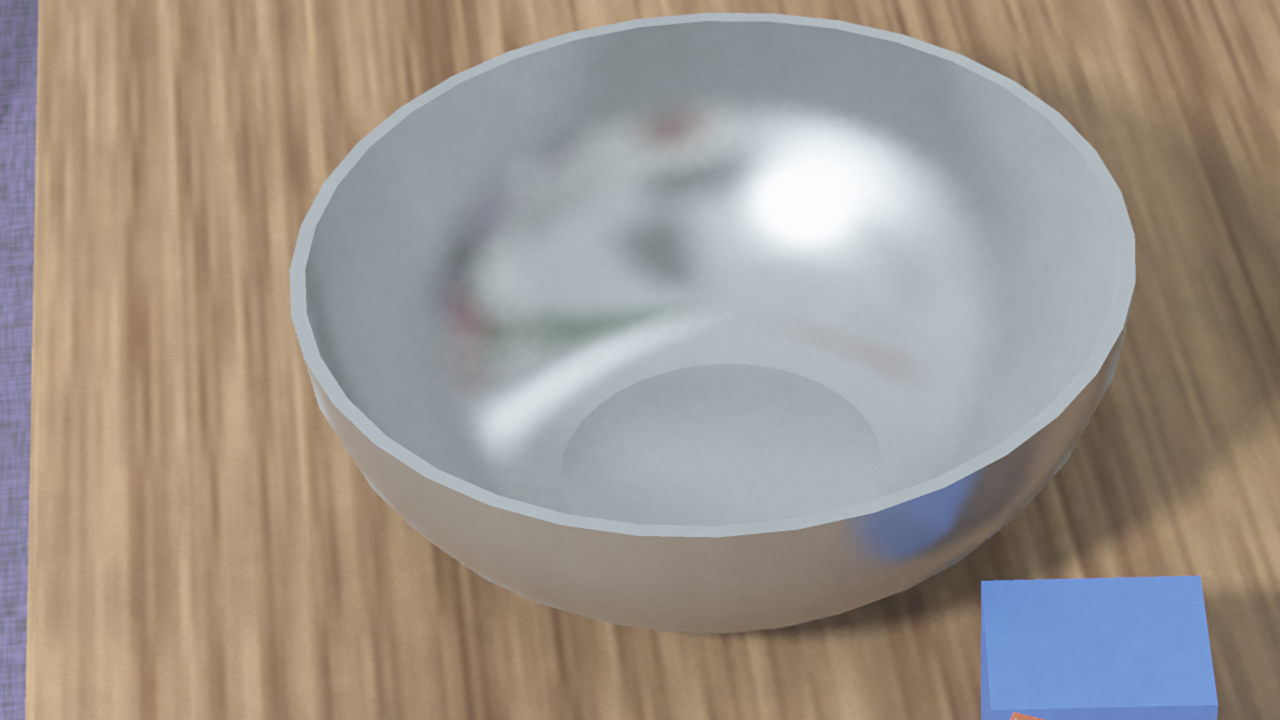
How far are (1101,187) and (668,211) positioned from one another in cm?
10.5

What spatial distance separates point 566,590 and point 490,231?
0.404 ft

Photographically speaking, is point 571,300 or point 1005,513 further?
point 571,300

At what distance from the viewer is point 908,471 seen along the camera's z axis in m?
0.78

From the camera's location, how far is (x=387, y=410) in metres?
0.77

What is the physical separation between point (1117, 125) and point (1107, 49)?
0.03 meters

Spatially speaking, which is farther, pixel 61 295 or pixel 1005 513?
pixel 61 295

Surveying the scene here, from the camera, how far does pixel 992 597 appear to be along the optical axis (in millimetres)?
706

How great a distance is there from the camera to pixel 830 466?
78.0 centimetres

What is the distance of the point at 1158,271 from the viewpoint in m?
0.83

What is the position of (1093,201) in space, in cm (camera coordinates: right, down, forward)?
(8.9, -3.1, 76.2)

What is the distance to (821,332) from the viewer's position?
2.657 feet

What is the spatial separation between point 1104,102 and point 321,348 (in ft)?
0.71

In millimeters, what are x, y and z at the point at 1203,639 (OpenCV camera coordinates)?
(101, 50, 695)

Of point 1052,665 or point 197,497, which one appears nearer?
point 1052,665

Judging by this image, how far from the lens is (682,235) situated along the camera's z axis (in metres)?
0.82

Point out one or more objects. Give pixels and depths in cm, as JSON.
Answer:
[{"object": "bowl", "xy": [714, 314], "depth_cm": 81.6}]

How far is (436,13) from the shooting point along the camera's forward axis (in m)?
0.92
